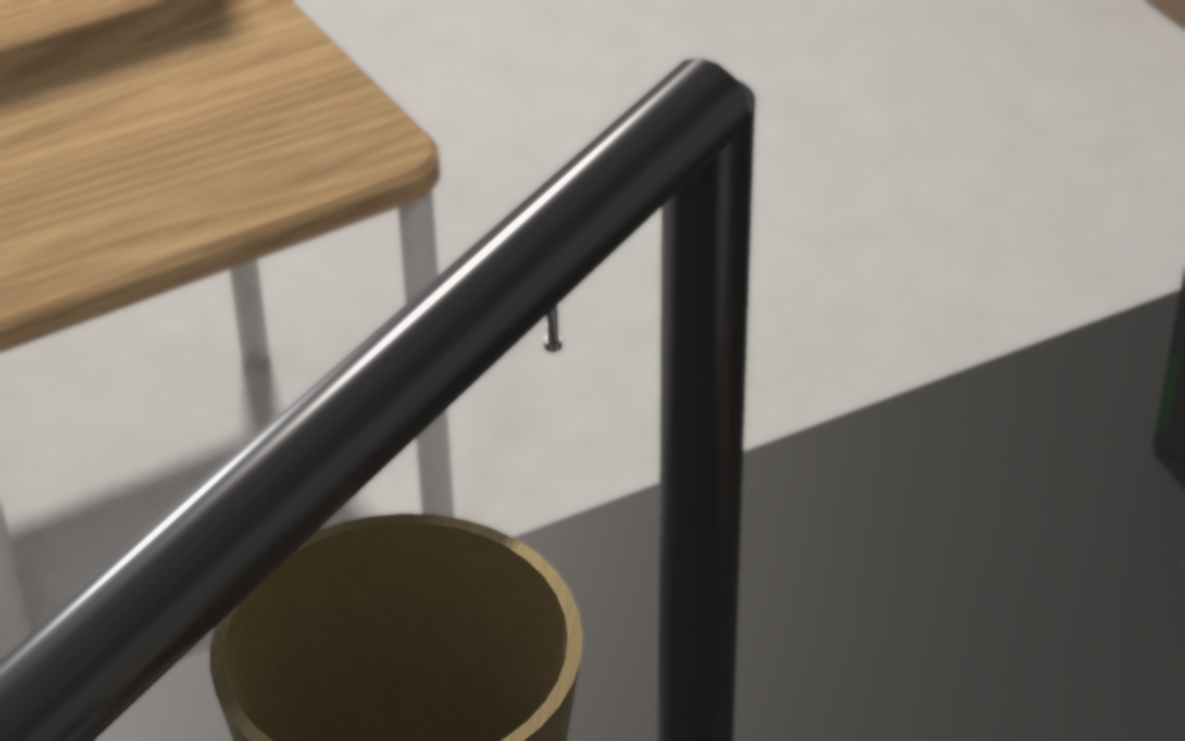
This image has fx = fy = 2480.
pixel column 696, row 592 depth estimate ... 720 millimeters
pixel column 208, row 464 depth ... 2327 millimeters
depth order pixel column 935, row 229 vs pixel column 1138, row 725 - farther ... pixel column 935, row 229
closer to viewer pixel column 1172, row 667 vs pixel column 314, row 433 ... pixel column 314, row 433
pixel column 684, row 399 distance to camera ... 674 millimeters
